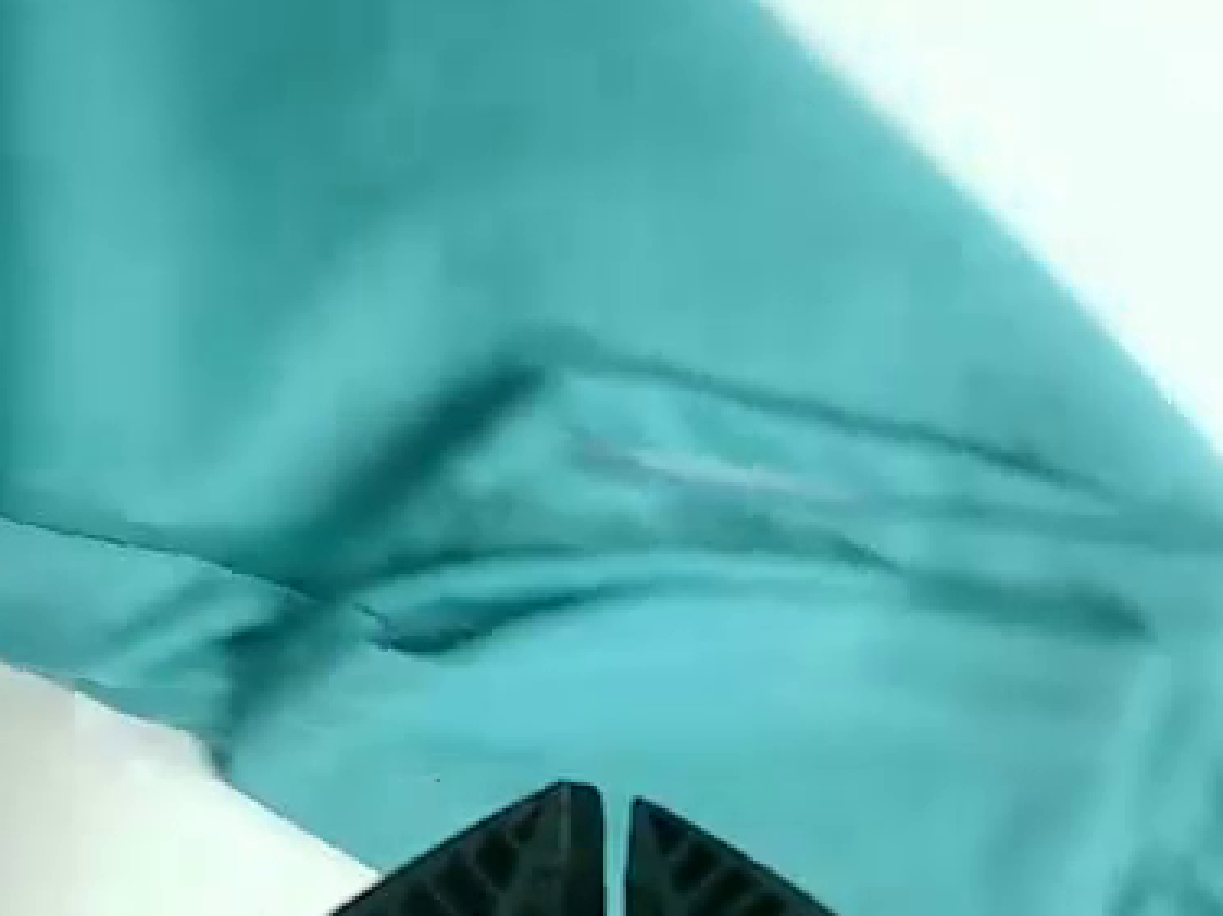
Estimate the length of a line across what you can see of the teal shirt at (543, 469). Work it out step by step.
Real span ≈ 13.3 cm
Endpoints: (353, 850), (768, 19)
Apparent span = √((768 - 353)² + (850 - 19)²) = 929 px
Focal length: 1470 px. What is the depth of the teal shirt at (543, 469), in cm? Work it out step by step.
Depth = focal length · real span / apparent span = 1470 · 13.3 / 929 = 21.0 cm
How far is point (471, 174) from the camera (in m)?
0.205
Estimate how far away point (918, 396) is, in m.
0.215
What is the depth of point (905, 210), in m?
0.210
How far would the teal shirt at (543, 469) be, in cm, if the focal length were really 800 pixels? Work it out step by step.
Depth = focal length · real span / apparent span = 800 · 13.3 / 929 = 11.5 cm
